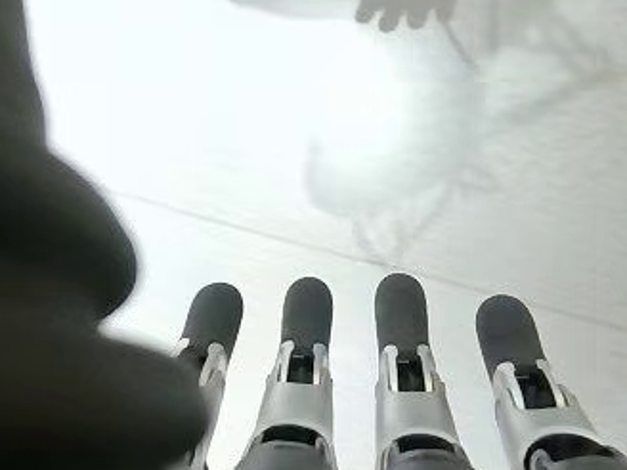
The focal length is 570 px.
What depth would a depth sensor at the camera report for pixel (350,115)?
527 millimetres
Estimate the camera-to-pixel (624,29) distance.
470 millimetres
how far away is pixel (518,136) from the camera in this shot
508 millimetres
